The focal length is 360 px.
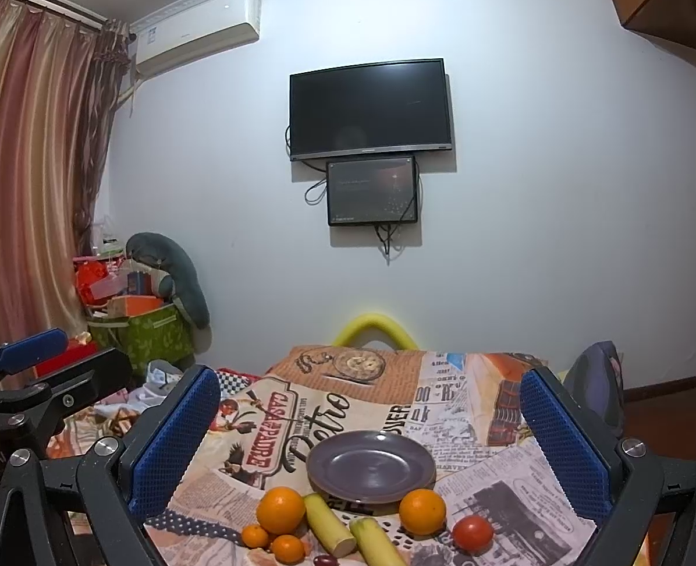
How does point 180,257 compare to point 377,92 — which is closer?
point 377,92

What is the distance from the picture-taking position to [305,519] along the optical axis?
401 millimetres

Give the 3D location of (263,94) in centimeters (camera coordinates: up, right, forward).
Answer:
(95.3, -43.9, 162.0)

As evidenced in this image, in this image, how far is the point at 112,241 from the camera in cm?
184.8

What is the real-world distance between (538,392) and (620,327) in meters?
1.838

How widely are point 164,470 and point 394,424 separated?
0.637 m

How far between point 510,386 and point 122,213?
7.373ft

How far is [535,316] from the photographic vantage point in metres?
1.493

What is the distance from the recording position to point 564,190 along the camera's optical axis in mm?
1376

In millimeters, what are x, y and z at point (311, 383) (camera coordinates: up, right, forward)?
(-230, -86, 802)

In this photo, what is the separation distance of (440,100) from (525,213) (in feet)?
2.050

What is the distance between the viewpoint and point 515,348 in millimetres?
1537

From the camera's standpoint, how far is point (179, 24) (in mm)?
1524

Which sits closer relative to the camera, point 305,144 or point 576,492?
point 576,492

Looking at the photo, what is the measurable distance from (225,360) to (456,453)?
1.609 metres

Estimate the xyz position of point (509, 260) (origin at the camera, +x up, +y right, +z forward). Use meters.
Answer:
(0.096, 0.714, 1.485)

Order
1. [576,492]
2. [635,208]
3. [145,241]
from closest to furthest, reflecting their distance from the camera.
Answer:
[576,492], [635,208], [145,241]

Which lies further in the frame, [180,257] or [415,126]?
[180,257]

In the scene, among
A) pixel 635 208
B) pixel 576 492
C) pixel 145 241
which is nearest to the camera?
pixel 576 492

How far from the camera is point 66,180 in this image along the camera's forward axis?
1.522 meters

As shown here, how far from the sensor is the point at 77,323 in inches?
57.59

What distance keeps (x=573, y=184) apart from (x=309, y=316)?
4.589ft

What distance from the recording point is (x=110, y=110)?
175.1 cm
